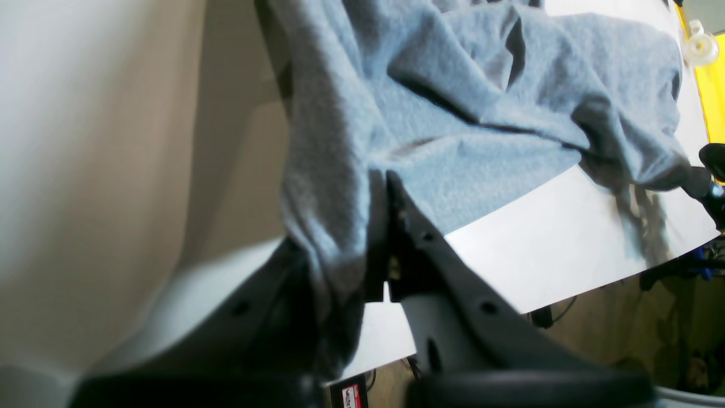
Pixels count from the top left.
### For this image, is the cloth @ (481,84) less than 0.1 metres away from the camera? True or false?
false

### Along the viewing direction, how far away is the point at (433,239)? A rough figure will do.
9 centimetres

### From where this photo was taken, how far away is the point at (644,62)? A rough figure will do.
38 centimetres

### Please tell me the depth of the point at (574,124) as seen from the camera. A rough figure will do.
34 centimetres

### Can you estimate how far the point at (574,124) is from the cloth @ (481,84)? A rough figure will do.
18 centimetres

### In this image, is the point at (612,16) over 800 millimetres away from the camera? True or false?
false

